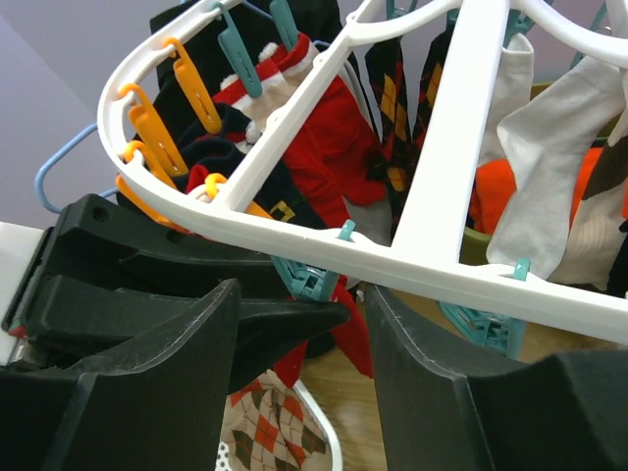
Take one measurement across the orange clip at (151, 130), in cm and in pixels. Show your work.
Physical size ≈ 6.6 cm
Edges: (126, 86), (177, 175)
Size in the image = √((177 - 126)² + (175 - 86)²) = 103 px
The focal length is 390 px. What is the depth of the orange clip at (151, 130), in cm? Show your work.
Depth = focal length · physical size / size in the image = 390 · 6.6 / 103 = 25.0 cm
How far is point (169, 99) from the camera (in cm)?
32.6
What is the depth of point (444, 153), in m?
0.153
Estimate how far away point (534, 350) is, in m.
0.515
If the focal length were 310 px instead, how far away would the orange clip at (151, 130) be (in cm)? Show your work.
Depth = focal length · physical size / size in the image = 310 · 6.6 / 103 = 19.9 cm
